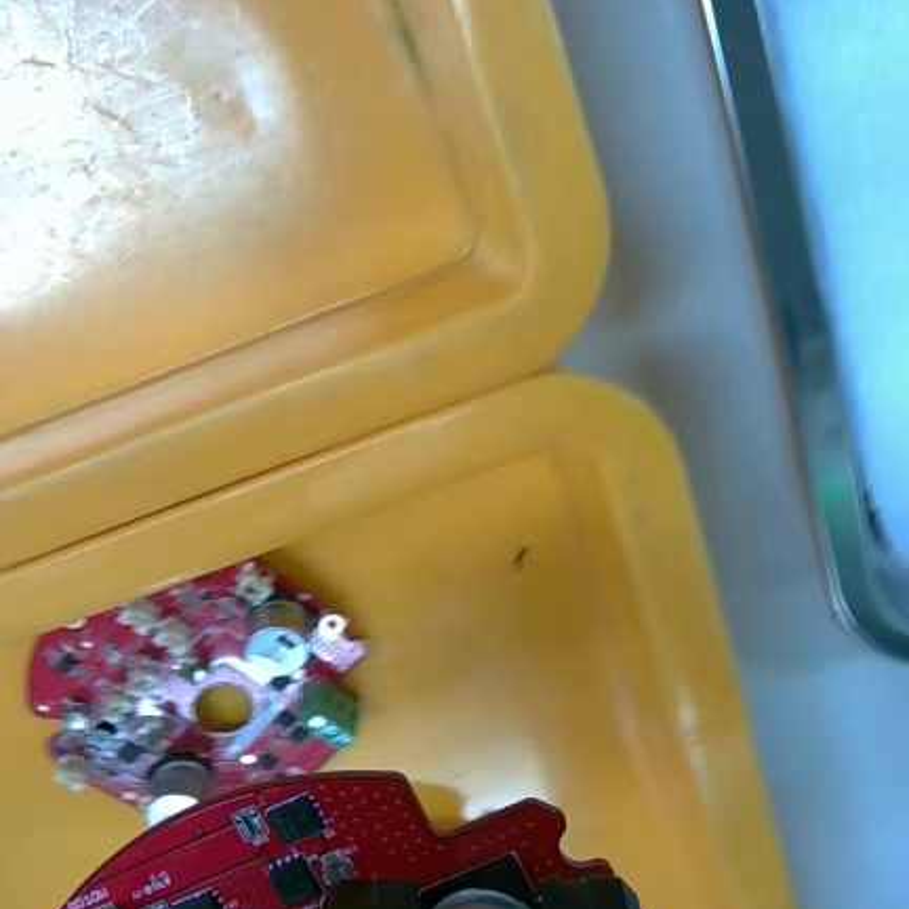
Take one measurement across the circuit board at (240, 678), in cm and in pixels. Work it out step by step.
True size ≈ 9.4 cm
Opposite edges: (51, 742), (358, 639)
Size in the image = √((358 − 51)² + (742 − 639)²) = 324 px
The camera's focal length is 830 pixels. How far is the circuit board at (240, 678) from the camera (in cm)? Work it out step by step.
Distance from the camera = focal length × true size ÷ size in the image = 830 × 9.4 ÷ 324 = 24.1 cm
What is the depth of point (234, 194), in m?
0.203
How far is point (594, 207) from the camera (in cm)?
14.8
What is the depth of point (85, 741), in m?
0.238
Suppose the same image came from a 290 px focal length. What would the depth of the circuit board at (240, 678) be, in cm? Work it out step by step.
Distance from the camera = focal length × true size ÷ size in the image = 290 × 9.4 ÷ 324 = 8.4 cm
